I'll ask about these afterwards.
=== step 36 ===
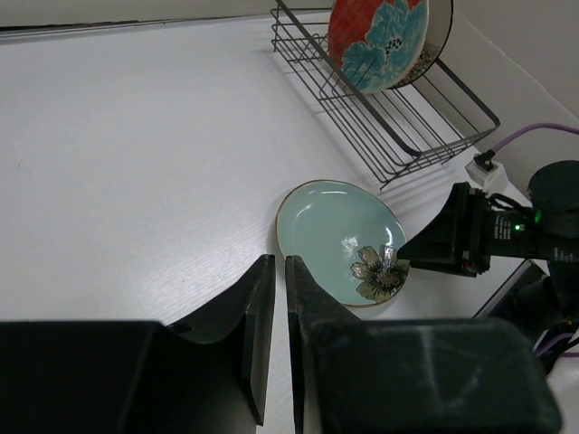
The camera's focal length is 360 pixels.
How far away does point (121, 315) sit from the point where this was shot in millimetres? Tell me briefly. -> The distance from the camera to point (121, 315) is 367 mm.
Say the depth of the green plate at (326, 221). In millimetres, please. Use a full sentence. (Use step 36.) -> Along the camera's viewing axis, the green plate at (326, 221) is 509 mm out.
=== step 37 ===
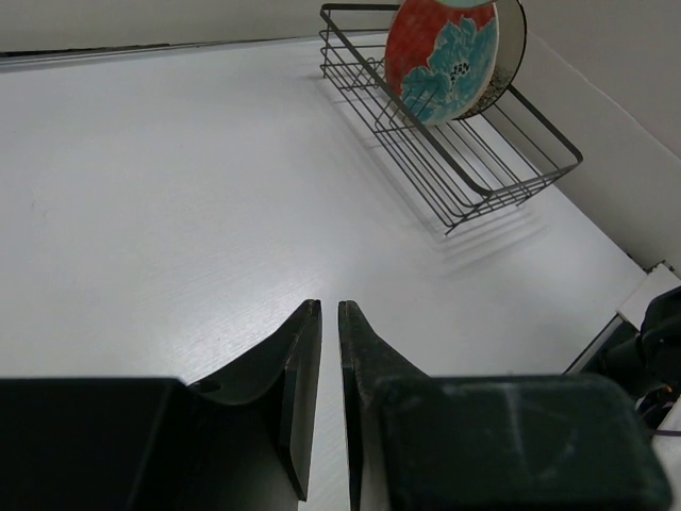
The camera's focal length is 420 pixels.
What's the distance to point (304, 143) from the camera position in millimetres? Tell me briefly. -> The depth at point (304, 143) is 613 mm.
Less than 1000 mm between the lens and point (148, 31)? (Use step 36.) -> yes
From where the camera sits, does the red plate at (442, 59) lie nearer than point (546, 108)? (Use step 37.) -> yes
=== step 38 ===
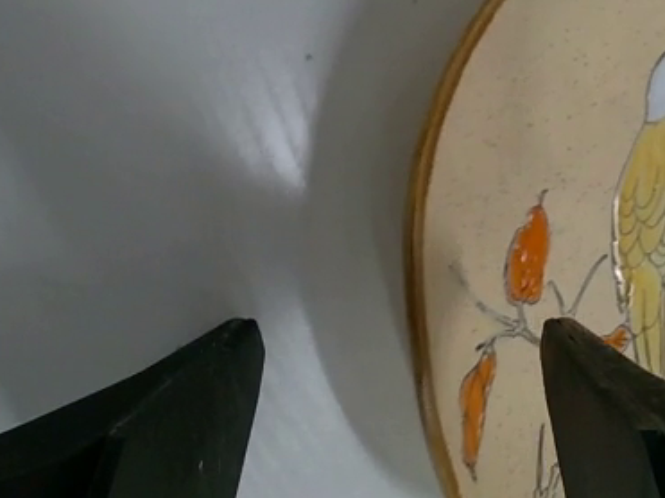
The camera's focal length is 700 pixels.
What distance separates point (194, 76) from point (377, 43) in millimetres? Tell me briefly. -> The distance of point (194, 76) from point (377, 43) is about 39 mm.
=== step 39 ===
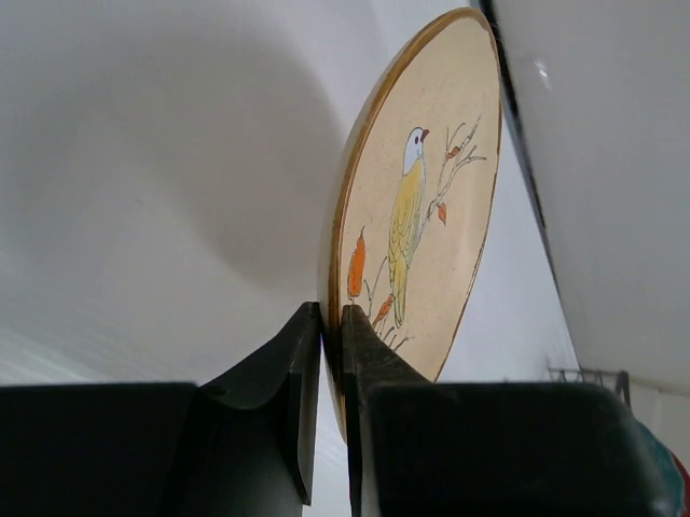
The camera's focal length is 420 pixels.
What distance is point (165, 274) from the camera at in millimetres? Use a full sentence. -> Seen from the camera, point (165, 274) lies at a depth of 206 mm.
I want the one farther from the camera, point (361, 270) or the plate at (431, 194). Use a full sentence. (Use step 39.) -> Of point (361, 270) and the plate at (431, 194), the one sitting further away is the plate at (431, 194).
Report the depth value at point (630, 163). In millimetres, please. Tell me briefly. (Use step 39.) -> The camera sees point (630, 163) at a depth of 516 mm.
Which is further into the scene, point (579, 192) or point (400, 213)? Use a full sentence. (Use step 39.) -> Measured from the camera, the farther of point (579, 192) and point (400, 213) is point (579, 192).
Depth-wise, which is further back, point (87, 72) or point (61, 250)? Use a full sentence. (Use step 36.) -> Seen from the camera, of point (87, 72) and point (61, 250) the further one is point (87, 72).
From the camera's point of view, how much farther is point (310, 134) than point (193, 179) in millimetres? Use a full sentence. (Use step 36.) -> Taking point (193, 179) as the reference, point (310, 134) is farther away by 123 mm.
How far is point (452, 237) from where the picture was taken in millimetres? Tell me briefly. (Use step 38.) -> The camera is separated from point (452, 237) by 149 mm.
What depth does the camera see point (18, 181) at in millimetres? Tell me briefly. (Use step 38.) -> From the lens, point (18, 181) is about 129 mm away.
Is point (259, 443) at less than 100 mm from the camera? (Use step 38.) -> no
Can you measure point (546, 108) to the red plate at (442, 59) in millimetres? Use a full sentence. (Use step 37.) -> The distance from point (546, 108) to the red plate at (442, 59) is 270 mm.
